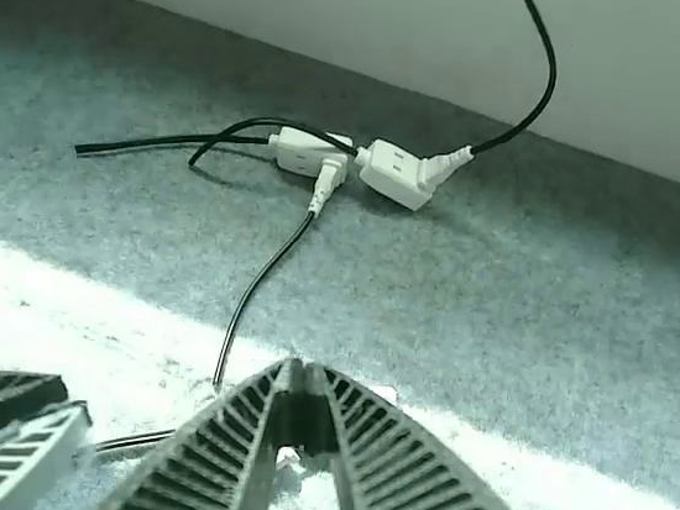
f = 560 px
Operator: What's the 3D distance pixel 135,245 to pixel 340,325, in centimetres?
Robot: That's roughly 13.2 centimetres.
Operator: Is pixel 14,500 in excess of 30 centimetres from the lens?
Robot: nope
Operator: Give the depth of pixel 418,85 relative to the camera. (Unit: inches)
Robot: Depth: 18.1 inches.
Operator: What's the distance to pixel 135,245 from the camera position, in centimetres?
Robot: I'd estimate 33.5 centimetres.
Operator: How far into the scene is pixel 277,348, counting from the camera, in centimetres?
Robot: The depth is 30.7 centimetres.
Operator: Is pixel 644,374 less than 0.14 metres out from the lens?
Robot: nope
